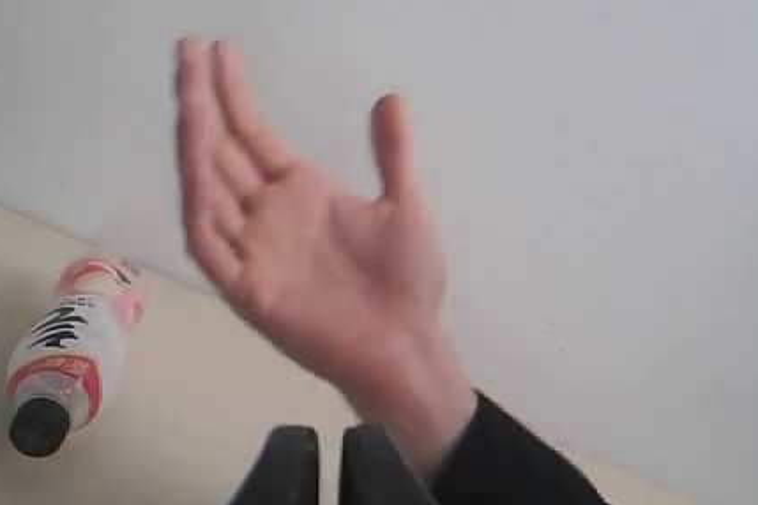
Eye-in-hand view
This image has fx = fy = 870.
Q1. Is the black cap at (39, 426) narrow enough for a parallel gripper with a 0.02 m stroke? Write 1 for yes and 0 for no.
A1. 0

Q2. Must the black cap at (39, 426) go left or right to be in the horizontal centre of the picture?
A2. right

